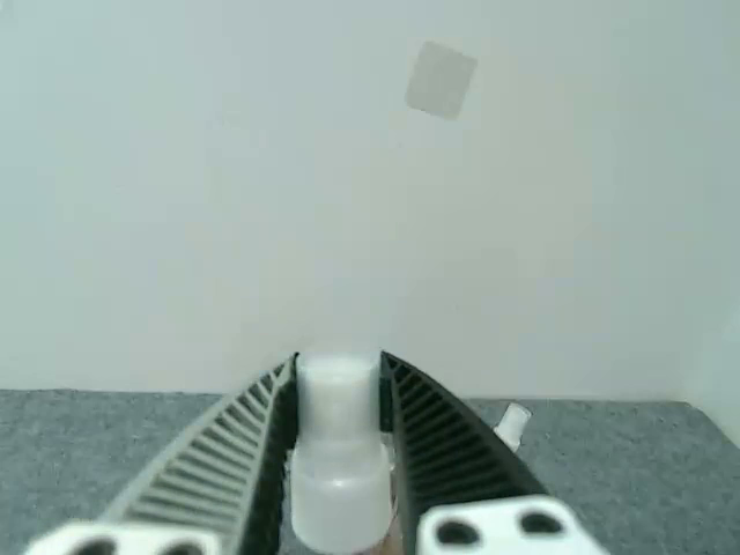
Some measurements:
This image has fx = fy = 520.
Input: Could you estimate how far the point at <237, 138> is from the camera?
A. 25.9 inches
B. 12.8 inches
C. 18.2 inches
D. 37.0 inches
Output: C
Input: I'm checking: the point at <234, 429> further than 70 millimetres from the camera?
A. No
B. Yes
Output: B
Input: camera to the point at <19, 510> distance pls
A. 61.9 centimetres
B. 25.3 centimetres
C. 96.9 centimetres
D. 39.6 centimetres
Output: D
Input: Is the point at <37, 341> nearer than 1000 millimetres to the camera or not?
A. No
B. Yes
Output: B
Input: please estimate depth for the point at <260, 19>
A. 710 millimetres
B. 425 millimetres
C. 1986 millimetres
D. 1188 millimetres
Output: B
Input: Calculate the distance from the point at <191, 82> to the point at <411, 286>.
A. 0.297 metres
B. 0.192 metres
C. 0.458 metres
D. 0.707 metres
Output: A
